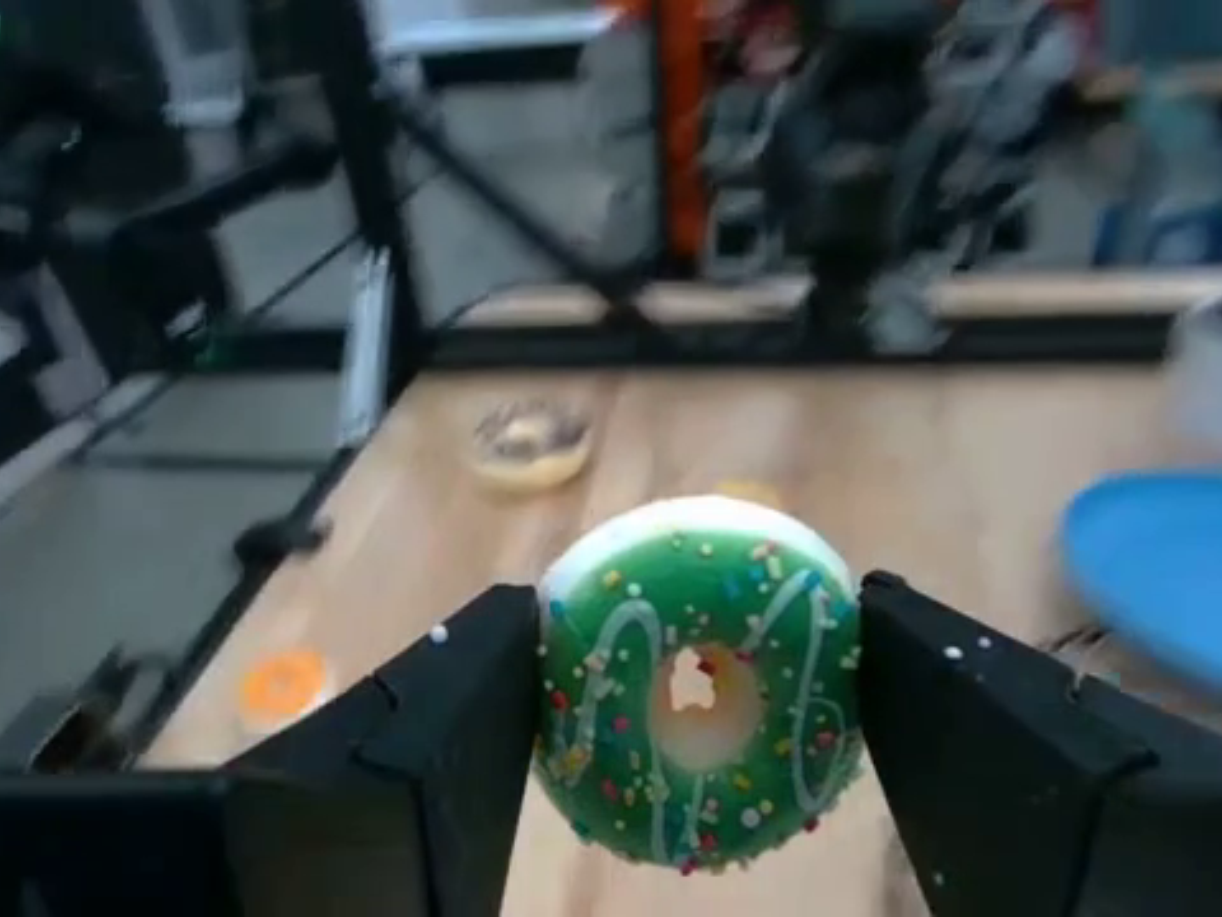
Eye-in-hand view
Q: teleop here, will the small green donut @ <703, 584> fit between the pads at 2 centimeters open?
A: no
